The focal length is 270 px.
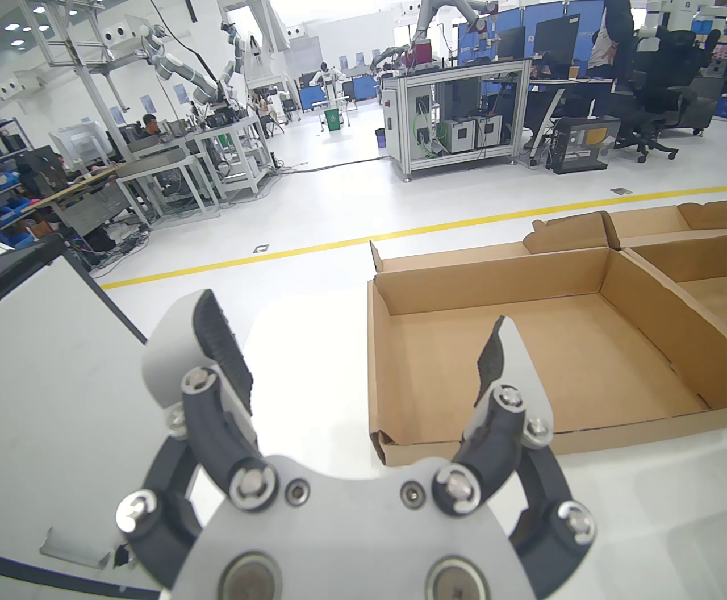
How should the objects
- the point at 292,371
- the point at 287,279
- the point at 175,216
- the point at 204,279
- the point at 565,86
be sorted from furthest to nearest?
the point at 175,216 > the point at 565,86 > the point at 204,279 > the point at 287,279 > the point at 292,371

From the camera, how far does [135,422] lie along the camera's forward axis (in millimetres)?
467

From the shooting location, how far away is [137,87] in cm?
378.5

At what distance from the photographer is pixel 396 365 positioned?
32.9cm

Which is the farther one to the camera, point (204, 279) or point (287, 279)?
point (204, 279)

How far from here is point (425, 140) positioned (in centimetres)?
283.9

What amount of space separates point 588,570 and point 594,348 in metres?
0.218

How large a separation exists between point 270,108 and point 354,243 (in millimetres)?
5088

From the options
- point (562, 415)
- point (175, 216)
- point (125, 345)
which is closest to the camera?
point (562, 415)

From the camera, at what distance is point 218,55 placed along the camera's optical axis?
371.4cm

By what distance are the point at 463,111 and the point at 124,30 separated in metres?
4.172

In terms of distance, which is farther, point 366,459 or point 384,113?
point 384,113

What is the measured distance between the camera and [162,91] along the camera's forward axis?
387.4 cm

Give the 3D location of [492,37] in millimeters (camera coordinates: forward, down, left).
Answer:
(2621, -2791, -1445)

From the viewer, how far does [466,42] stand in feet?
9.455

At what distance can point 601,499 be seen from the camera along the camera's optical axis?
7.72 inches

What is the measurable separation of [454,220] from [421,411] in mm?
2151

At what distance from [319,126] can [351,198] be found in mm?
4035

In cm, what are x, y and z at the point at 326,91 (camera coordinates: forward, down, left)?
(557.4, -449.7, 60.2)

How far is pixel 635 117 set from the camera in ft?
7.800

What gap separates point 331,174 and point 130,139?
299.2 cm

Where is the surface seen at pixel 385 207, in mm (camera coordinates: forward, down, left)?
(2545, -908, -295)

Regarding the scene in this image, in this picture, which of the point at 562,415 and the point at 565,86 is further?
the point at 565,86
